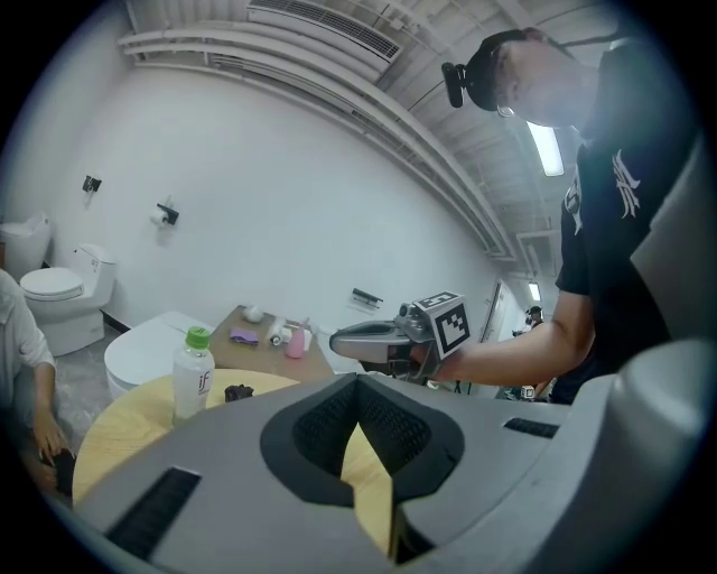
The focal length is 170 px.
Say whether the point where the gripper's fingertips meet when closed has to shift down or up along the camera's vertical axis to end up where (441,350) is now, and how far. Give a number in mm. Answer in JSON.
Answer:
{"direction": "down", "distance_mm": 26}

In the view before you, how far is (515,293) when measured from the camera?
11.021 feet

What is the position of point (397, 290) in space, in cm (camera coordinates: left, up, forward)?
(-39.8, -4.4, 170.7)

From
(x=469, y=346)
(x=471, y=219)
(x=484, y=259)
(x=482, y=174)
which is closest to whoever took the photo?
(x=469, y=346)

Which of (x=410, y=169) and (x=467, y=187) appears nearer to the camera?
(x=467, y=187)

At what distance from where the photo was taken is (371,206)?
4.883 feet

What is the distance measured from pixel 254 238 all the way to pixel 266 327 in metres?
0.659

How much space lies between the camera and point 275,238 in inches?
46.01

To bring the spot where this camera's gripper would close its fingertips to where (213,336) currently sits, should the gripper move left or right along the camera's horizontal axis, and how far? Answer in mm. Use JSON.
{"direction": "left", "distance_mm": 608}

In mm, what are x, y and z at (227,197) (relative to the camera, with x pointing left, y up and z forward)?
(951, 649, 968)

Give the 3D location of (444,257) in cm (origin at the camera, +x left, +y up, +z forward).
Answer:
(-109.0, 37.3, 199.6)

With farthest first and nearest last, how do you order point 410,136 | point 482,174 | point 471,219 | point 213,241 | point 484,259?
point 484,259 → point 471,219 → point 482,174 → point 410,136 → point 213,241

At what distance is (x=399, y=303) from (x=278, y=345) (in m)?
1.273

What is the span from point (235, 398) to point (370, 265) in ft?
4.603

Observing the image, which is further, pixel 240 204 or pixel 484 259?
pixel 484 259

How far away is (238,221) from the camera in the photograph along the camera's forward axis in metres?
1.031

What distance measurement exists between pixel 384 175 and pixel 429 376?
1.817 m

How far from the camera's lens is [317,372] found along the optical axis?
685 mm

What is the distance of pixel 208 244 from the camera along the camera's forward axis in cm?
95.3

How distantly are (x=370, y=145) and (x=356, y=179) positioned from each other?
470mm

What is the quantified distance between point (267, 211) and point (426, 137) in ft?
4.772

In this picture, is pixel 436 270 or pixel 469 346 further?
pixel 436 270

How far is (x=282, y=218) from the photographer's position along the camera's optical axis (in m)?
1.174

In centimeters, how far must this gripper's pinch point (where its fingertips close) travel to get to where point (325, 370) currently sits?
73.1

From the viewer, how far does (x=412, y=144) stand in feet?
4.045

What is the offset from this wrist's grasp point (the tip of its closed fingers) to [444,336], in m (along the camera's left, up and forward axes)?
(-0.098, -0.009, 0.081)

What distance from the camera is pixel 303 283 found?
1297mm
